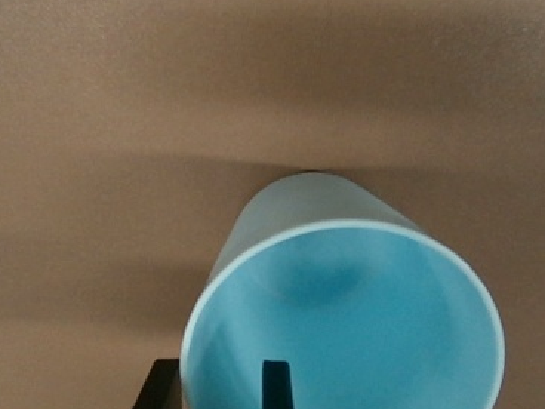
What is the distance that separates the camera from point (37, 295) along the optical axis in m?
0.217

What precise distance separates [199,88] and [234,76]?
13 mm

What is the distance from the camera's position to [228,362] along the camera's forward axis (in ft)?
0.548

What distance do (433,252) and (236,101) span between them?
85 millimetres

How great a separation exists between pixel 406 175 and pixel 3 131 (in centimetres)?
14.4

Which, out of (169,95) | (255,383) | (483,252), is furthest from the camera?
(483,252)

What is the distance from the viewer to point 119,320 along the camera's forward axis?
22.1cm

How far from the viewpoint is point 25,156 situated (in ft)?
0.658

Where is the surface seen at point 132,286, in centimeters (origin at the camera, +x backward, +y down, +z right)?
(-21.7, 3.1, -5.3)

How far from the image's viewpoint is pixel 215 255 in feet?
0.705

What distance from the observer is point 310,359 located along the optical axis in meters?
0.195

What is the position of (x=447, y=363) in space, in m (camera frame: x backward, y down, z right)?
(-0.157, 0.043, 0.047)

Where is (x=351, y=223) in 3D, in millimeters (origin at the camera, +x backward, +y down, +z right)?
(-128, 4, 17)

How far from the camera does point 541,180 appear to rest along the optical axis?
0.211 metres

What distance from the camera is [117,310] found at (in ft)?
0.721

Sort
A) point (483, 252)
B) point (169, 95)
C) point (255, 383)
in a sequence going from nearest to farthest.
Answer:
point (255, 383)
point (169, 95)
point (483, 252)

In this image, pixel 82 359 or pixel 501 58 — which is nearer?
pixel 501 58

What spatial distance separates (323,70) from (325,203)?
0.066 meters

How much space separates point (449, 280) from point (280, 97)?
0.278 feet

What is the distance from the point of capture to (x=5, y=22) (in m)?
0.187

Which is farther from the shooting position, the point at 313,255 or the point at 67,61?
the point at 313,255

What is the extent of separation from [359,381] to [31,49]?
0.502 ft
